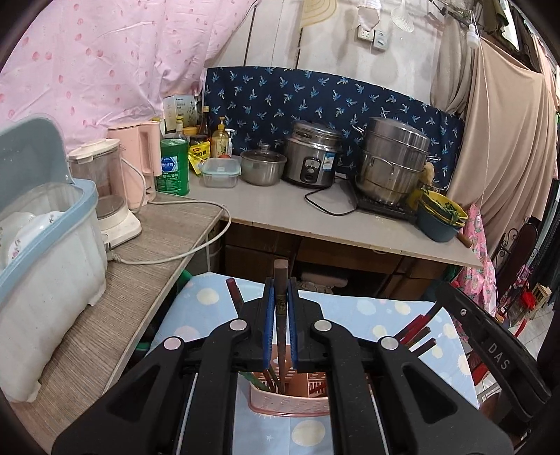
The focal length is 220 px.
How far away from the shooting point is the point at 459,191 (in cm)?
87.1

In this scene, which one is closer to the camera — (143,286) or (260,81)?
(143,286)

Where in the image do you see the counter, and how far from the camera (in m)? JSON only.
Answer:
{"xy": [315, 217], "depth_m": 0.691}

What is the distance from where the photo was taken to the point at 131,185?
463 mm

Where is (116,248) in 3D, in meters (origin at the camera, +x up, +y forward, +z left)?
(-0.048, 0.378, 0.368)

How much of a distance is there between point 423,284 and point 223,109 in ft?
4.426

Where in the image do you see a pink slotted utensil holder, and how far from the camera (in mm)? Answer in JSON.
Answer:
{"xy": [280, 403], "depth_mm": 184}

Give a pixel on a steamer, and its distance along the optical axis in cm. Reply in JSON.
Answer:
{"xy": [392, 165], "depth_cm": 67.6}

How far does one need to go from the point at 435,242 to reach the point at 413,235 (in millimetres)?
121

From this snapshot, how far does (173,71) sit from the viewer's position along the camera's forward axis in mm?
656

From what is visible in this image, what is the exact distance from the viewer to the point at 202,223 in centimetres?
51.7

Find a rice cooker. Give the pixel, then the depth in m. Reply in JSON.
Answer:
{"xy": [312, 158], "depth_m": 0.803}

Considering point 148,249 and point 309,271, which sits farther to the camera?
point 309,271

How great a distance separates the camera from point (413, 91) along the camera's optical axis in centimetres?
87.5

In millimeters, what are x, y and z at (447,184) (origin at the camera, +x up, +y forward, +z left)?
(229, 895, -907)

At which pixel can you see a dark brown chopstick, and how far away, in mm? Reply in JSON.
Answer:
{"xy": [281, 271], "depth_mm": 114}

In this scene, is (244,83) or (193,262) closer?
(193,262)

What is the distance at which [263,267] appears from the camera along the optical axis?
853mm

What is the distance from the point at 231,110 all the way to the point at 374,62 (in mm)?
835

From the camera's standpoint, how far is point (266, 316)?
0.090 m

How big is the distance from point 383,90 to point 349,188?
55.1 cm

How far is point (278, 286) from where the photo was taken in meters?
0.117

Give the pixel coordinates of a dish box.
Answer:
(46, 245)
